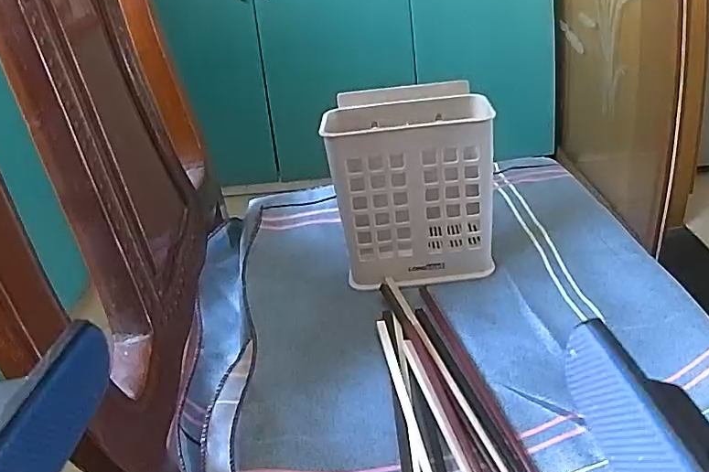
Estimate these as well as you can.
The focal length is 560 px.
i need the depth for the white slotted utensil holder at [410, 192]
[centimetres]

Approximately 46.6 centimetres.

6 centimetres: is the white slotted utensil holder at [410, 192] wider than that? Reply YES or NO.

YES.

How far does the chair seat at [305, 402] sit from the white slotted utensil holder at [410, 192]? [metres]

Approximately 0.192 metres.

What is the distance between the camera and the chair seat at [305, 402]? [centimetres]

Approximately 37.2 centimetres.

